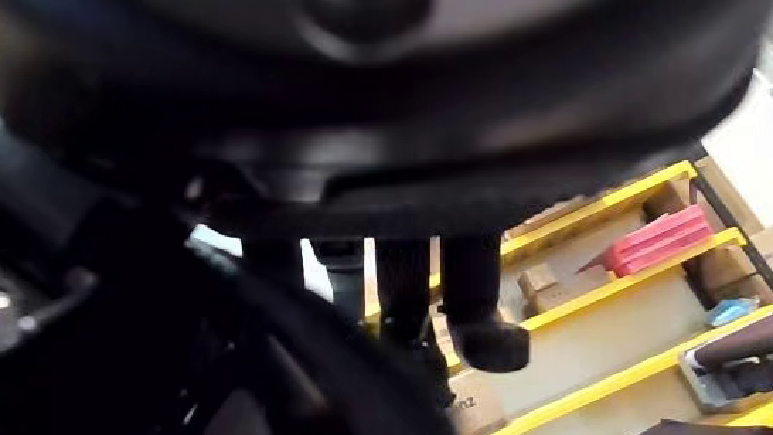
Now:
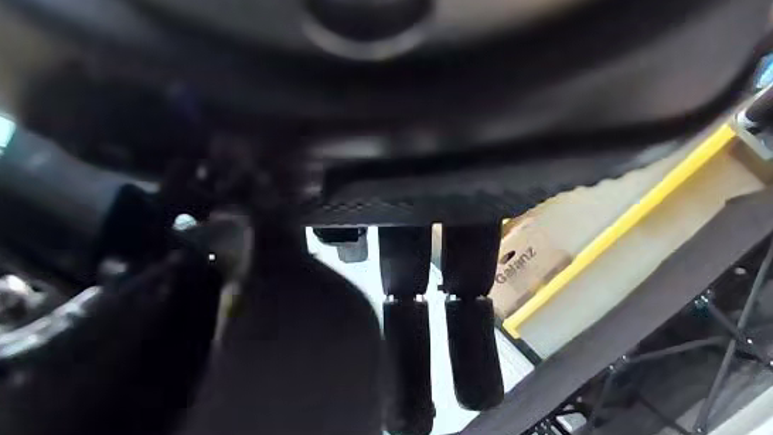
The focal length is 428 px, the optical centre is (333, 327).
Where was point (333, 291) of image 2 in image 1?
moved
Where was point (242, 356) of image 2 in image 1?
moved
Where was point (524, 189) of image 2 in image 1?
on the gripper
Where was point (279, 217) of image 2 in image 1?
on the gripper
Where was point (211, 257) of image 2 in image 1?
moved
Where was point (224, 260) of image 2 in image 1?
moved
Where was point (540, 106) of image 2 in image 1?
on the gripper
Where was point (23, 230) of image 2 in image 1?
moved
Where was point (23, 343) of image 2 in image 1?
moved
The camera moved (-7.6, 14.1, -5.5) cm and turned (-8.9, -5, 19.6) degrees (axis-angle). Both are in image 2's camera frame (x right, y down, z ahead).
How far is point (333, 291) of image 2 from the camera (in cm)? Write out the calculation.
Same point in image 1: it moved, so can't triangulate
Depth ≈ 6.4 cm
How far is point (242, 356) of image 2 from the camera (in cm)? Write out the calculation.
Same point in image 1: it moved, so can't triangulate
Depth ≈ 5.8 cm
